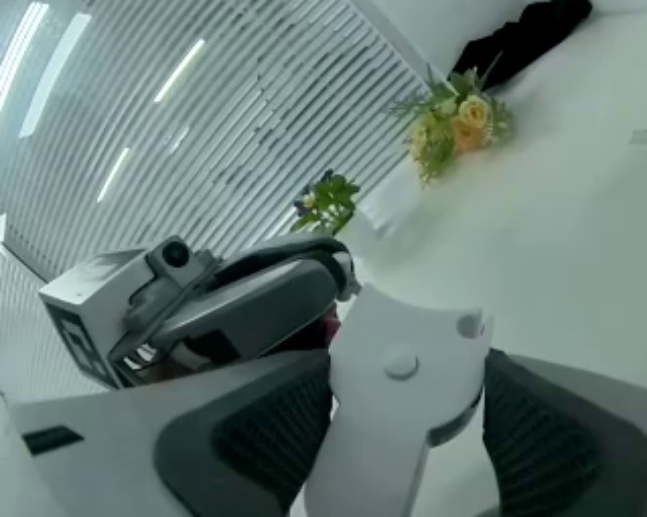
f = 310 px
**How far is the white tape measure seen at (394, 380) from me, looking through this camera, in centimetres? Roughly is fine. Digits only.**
9

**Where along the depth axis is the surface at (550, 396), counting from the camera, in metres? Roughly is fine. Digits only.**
0.06

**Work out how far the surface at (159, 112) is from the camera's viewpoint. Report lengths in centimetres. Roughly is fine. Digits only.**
60

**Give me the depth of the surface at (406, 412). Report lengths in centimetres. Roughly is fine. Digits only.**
9

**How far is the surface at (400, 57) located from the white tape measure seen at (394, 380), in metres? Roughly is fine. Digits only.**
0.64

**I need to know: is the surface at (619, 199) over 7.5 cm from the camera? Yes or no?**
Yes.

